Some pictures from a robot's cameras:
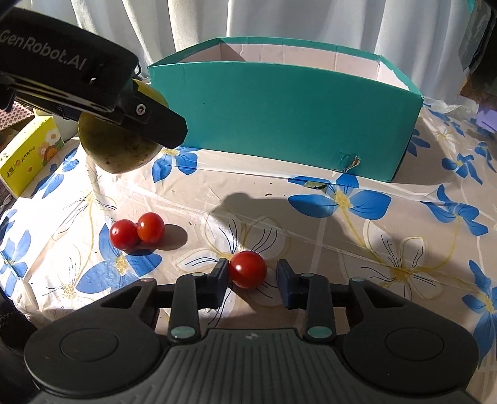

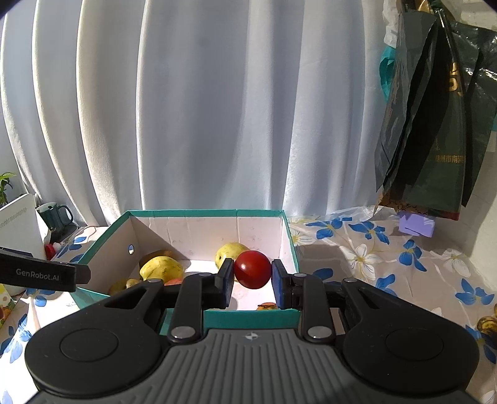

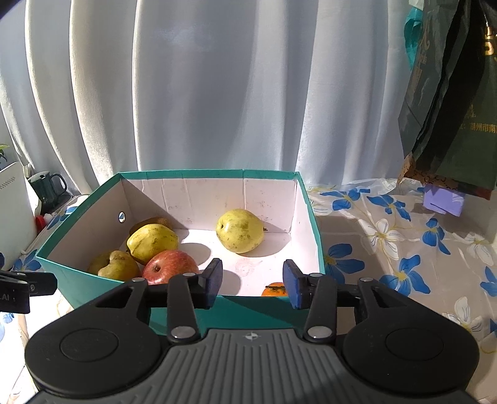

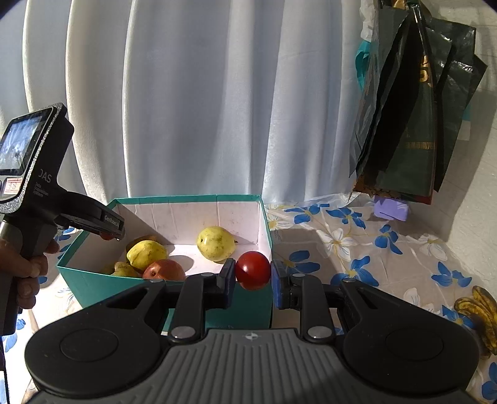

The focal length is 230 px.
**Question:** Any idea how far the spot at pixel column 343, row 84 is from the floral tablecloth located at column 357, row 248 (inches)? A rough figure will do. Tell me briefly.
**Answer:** Approximately 15 inches.

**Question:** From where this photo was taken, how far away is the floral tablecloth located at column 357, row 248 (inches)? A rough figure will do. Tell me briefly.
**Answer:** It's about 17 inches away.

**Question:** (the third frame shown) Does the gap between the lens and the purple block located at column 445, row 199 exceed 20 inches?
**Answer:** No

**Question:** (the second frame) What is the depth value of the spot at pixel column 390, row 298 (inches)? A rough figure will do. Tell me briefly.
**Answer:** Around 3 inches.

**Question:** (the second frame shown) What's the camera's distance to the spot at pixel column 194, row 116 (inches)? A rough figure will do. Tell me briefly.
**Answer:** Looks like 18 inches.

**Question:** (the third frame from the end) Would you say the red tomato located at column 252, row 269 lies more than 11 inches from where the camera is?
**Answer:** No

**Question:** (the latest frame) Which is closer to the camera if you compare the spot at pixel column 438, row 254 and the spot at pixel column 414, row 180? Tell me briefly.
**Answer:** It looks like the spot at pixel column 414, row 180 is nearer.

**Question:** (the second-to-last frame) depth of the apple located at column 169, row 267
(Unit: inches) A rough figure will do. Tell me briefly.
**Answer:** Somewhere near 9 inches.

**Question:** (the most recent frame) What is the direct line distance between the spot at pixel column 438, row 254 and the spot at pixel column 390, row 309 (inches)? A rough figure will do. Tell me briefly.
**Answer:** About 20 inches.

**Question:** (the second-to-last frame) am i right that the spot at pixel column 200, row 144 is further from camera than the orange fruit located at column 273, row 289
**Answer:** Yes

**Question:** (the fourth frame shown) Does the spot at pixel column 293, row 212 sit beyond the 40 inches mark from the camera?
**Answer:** No

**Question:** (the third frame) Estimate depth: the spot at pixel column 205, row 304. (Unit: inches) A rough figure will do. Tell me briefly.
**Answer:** Estimated at 4 inches.

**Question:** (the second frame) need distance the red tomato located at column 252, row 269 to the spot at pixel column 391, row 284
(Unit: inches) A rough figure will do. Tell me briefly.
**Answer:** approx 13 inches

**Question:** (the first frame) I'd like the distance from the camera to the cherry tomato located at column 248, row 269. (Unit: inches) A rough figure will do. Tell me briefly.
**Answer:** About 5 inches from the camera.

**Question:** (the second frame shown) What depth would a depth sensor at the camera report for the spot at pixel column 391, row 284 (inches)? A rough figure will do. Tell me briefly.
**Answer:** That's 13 inches.

